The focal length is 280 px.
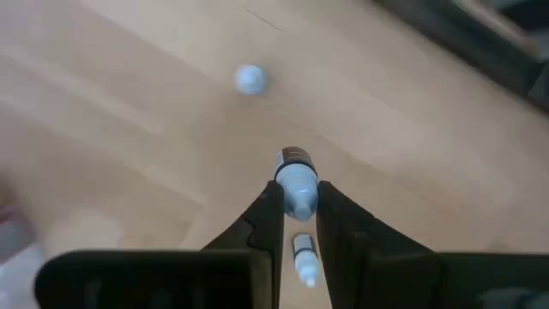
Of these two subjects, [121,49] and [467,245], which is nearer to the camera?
[121,49]

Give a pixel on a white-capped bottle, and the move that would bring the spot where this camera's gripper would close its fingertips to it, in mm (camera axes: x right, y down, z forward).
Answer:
[250, 79], offset (-26, -66, 64)

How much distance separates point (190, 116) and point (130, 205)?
8.9 cm

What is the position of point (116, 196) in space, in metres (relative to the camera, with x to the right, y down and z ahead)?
(-0.127, 0.033, 0.221)

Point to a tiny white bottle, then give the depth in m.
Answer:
(295,185), 0.097 m

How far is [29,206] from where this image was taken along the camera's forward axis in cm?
22.3

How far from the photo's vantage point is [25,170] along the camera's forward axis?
0.708 feet

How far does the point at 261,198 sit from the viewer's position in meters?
0.088

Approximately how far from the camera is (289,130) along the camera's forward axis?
0.688 ft

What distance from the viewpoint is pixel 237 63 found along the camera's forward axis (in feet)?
0.651

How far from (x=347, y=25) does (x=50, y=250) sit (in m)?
0.297

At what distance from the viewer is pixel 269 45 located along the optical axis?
0.196 metres

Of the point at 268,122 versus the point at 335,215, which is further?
the point at 268,122

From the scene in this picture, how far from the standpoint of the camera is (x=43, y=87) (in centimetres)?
20.2

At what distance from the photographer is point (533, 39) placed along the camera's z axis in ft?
0.610

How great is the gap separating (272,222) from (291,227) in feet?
0.537

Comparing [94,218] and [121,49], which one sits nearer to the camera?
[121,49]

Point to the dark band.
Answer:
(292,156)

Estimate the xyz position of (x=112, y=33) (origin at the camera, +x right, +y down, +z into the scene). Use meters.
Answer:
(-0.114, -0.086, 0.194)

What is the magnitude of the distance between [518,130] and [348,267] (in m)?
0.222
